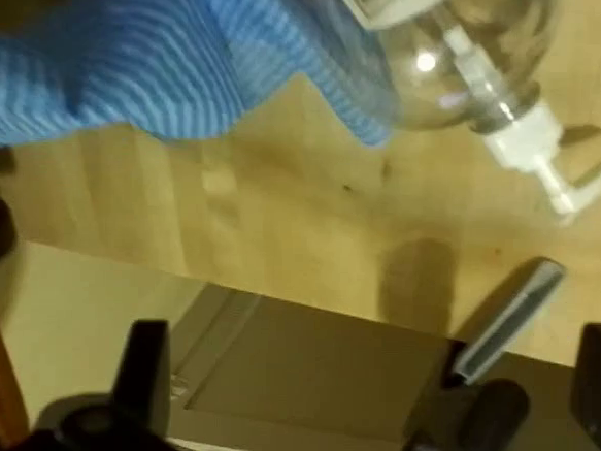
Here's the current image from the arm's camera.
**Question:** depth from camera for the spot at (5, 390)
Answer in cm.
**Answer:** 45.2 cm.

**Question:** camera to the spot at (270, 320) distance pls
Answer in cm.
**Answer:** 104.2 cm.

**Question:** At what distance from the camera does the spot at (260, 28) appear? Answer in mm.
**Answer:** 369 mm.

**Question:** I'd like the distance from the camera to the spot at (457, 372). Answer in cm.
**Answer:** 47.3 cm.

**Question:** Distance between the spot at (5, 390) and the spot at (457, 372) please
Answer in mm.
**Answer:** 281 mm.

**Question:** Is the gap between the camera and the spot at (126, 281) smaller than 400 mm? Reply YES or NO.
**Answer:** NO.

